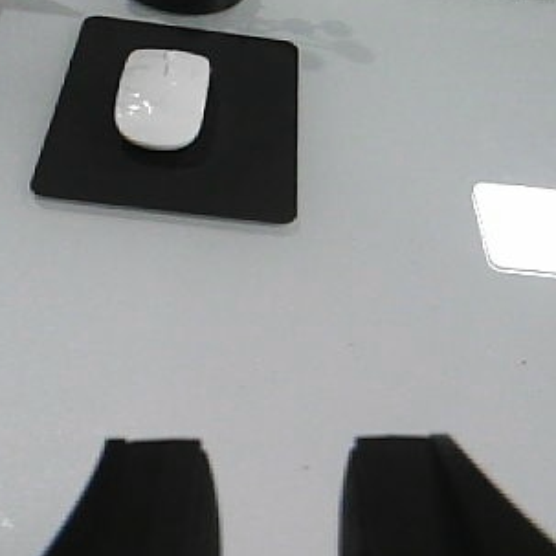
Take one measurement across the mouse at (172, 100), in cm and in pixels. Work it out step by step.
Real span ≈ 5.9 cm
Endpoints: (116, 91), (205, 106)
Apparent span = √((205 − 116)² + (106 − 91)²) = 90 px
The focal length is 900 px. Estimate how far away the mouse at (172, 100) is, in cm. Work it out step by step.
Distance from the camera = focal length × real span / apparent span = 900 × 5.9 / 90 = 59.0 cm
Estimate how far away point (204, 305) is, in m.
0.501
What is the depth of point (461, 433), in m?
0.462
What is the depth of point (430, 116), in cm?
65.7
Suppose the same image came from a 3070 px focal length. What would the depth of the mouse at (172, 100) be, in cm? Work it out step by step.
Distance from the camera = focal length × real span / apparent span = 3070 × 5.9 / 90 = 201.3 cm
